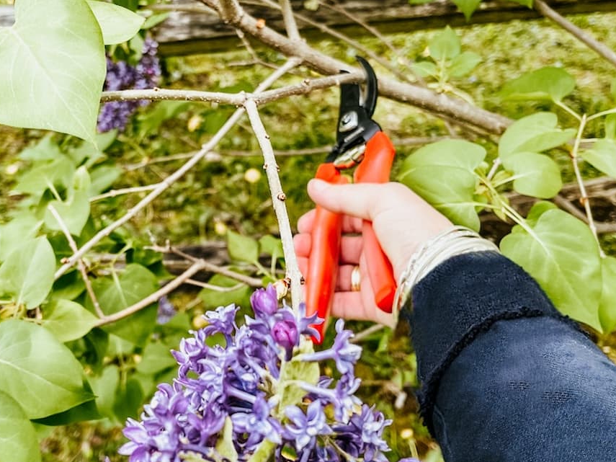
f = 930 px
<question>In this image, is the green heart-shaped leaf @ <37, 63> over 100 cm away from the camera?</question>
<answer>No.</answer>
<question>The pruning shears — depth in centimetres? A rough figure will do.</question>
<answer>Approximately 68 cm.</answer>
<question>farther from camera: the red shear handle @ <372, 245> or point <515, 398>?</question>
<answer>The red shear handle @ <372, 245>.</answer>
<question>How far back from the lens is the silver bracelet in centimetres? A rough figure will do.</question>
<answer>Approximately 62 cm.</answer>
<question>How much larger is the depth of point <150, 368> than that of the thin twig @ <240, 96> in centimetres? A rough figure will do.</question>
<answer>Approximately 36 cm.</answer>
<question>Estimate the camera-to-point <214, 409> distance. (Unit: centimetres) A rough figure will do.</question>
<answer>Approximately 40 cm.</answer>
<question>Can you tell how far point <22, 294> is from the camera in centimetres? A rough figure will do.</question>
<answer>Approximately 67 cm.</answer>
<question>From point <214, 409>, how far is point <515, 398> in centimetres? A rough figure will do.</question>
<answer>Approximately 20 cm.</answer>
